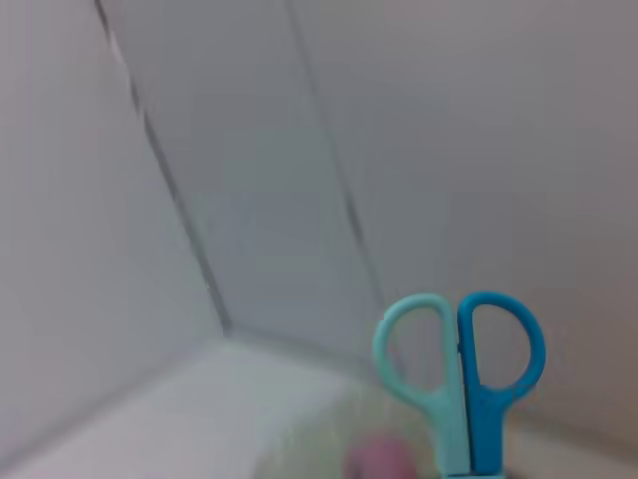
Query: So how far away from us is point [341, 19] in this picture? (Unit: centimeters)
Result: Approximately 52.8 centimeters.
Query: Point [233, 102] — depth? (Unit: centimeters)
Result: Approximately 72.0 centimeters.
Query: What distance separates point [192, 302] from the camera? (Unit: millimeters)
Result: Approximately 988 millimeters.
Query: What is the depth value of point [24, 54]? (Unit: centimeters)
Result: Approximately 81.7 centimeters.
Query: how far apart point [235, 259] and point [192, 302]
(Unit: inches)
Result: Approximately 5.3 inches.
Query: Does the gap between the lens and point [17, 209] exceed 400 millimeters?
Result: Yep.
